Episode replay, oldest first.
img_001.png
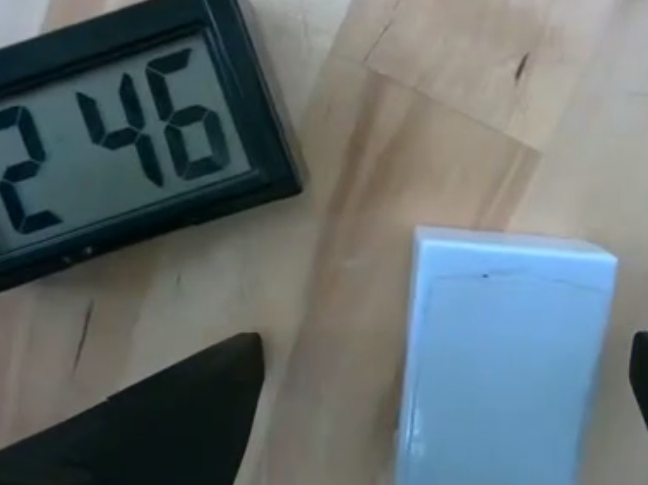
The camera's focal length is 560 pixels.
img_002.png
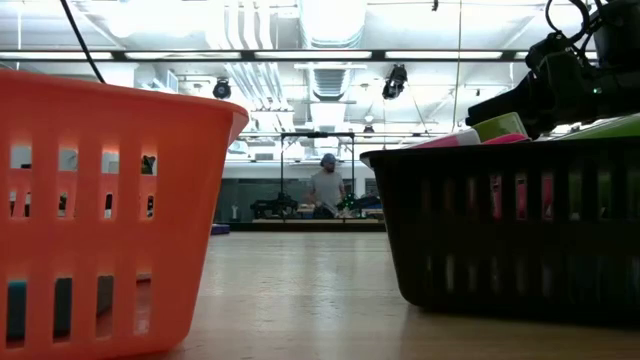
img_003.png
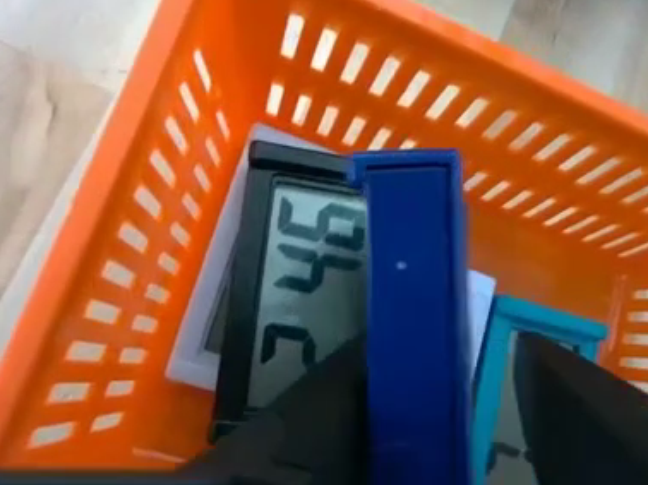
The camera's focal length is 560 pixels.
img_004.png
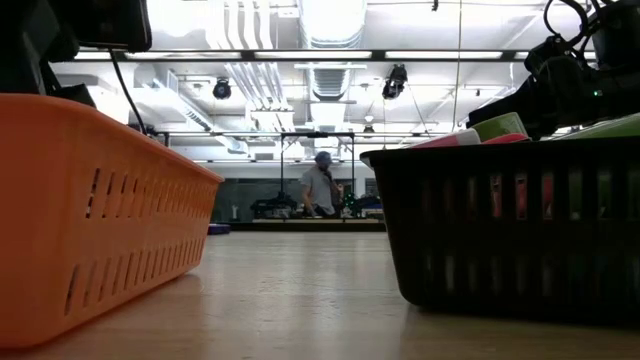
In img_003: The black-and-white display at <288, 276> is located 0.036 m from the end effector's fingertips.
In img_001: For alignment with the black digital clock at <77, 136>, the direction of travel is left.
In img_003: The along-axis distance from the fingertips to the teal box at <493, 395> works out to 0.017 m.
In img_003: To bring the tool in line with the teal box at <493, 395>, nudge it right.
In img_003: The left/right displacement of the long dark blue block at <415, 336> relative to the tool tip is 0.008 m left.
